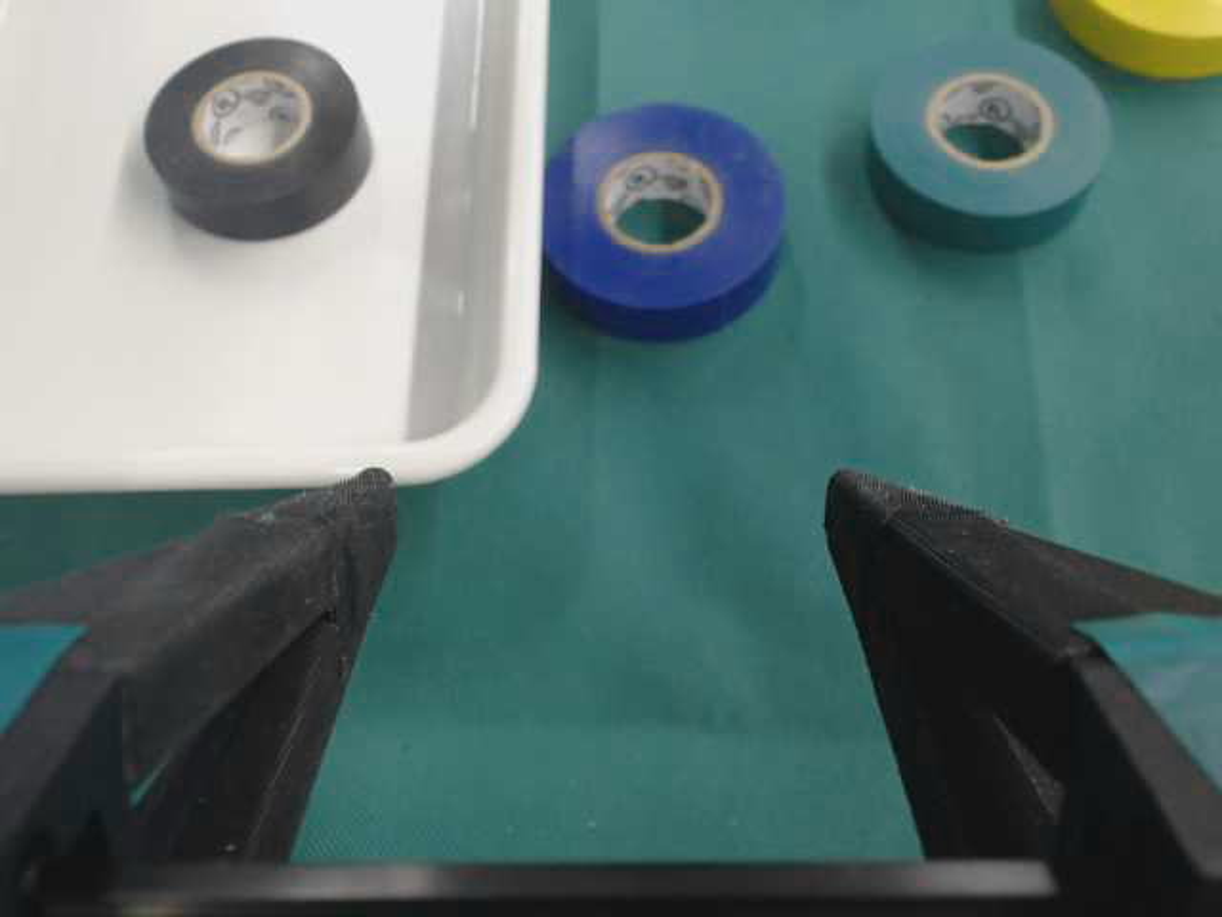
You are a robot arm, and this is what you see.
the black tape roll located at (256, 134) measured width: 6 cm
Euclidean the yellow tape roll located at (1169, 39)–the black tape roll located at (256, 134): 29 cm
